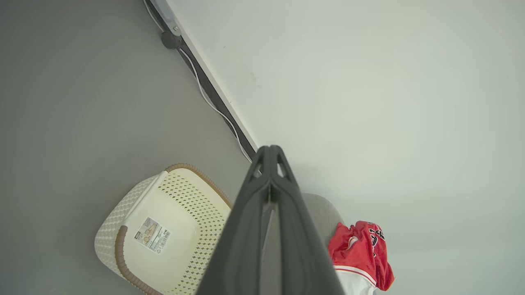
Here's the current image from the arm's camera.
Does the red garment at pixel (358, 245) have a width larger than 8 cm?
yes
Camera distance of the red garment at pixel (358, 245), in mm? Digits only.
534
